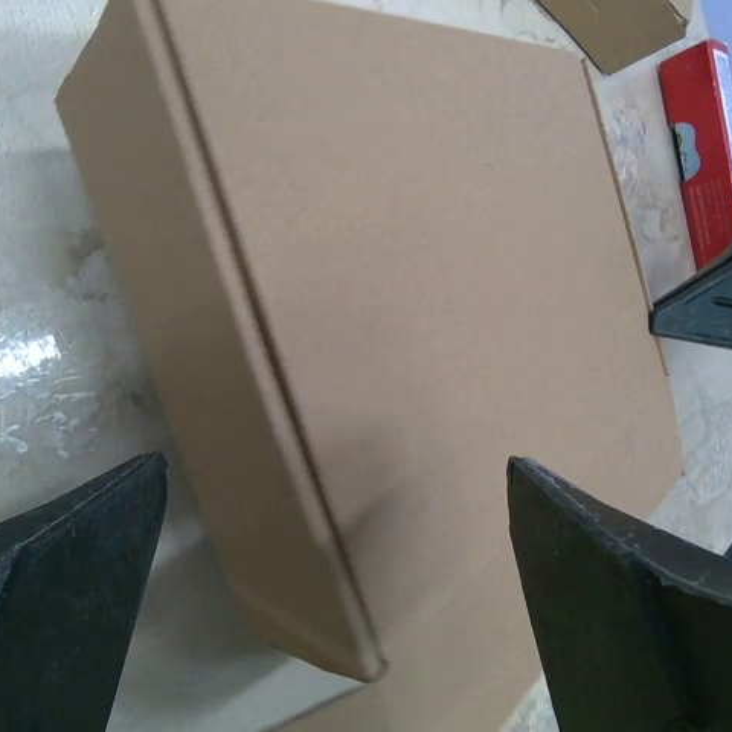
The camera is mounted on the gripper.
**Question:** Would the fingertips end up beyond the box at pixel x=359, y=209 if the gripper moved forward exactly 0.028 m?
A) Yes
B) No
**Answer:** B

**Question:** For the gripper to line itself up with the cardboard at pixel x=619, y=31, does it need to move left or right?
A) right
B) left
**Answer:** A

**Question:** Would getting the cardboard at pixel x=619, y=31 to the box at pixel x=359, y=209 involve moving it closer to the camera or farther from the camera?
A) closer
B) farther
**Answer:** A

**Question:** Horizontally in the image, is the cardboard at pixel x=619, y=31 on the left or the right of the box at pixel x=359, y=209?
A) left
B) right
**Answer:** B

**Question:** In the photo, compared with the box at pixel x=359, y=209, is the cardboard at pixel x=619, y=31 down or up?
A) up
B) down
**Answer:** A

